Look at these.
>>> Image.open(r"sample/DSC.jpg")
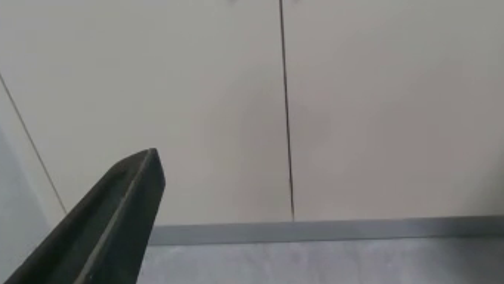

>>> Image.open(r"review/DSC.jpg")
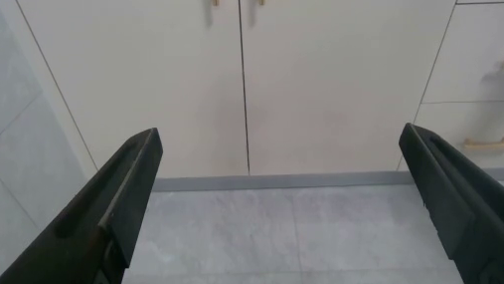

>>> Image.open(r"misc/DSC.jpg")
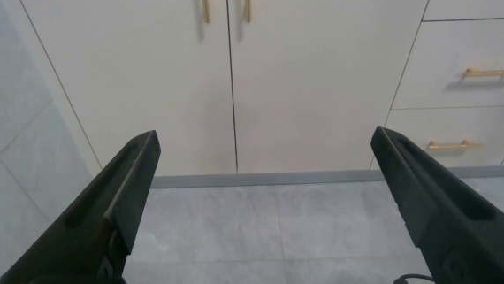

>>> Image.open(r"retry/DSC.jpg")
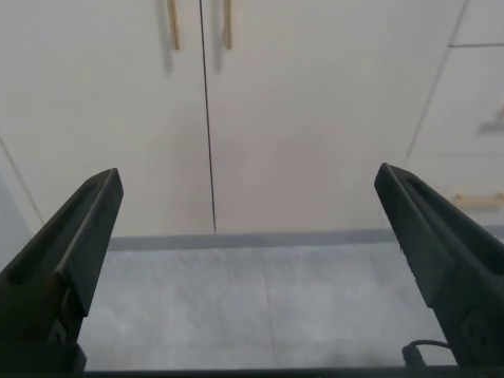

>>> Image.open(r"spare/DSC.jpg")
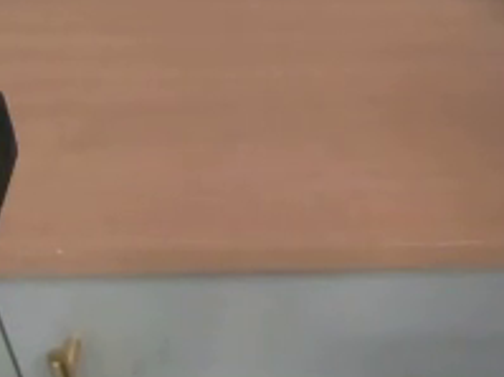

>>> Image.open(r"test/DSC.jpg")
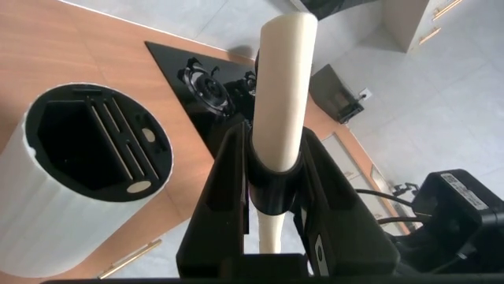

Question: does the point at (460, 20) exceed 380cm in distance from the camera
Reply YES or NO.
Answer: NO.

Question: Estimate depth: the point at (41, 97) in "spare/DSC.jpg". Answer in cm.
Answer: 50.5cm.

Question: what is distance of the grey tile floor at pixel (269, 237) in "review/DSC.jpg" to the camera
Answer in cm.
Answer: 87.9cm.

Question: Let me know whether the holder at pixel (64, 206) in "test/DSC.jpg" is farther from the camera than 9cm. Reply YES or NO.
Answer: YES.

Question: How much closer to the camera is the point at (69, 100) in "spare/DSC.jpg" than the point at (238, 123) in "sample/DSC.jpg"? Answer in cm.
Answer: 26.2cm.

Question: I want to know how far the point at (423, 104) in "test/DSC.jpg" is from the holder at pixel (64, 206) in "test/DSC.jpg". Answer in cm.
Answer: 201.6cm.

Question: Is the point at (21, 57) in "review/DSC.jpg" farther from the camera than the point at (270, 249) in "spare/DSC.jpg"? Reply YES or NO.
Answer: YES.

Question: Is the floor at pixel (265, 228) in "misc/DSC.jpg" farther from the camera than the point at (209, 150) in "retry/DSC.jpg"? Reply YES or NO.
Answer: YES.

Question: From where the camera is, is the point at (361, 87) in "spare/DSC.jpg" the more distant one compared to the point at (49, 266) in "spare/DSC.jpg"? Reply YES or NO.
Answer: YES.

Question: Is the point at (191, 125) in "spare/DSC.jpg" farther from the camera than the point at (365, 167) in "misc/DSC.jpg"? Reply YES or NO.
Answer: NO.

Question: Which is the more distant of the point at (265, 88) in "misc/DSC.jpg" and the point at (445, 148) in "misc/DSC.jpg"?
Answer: The point at (445, 148) in "misc/DSC.jpg".

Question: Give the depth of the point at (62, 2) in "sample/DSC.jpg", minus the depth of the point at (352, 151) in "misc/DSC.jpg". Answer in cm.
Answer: -19.9cm.

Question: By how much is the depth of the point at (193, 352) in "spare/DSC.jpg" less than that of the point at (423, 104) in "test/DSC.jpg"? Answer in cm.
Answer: 122.1cm.

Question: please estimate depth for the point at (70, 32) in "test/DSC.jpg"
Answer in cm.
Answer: 52.7cm.

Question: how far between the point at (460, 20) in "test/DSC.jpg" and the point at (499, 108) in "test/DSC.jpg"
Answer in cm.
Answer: 58.6cm.

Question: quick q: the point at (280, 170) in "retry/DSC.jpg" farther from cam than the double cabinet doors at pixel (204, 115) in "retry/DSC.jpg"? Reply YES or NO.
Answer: YES.

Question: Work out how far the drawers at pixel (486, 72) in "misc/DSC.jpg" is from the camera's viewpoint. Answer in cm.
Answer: 72.9cm.

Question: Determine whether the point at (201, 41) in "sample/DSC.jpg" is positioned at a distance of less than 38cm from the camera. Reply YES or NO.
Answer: NO.

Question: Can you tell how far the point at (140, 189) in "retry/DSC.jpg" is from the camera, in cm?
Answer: 74.1cm.

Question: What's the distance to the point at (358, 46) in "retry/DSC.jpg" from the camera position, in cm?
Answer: 59.1cm.

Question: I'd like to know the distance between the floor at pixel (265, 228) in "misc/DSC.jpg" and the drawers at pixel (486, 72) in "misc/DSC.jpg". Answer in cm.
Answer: 71.5cm.

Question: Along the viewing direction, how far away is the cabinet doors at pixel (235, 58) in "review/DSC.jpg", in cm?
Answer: 68.2cm.

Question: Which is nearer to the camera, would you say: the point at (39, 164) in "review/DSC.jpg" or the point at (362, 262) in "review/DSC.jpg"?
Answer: The point at (39, 164) in "review/DSC.jpg".

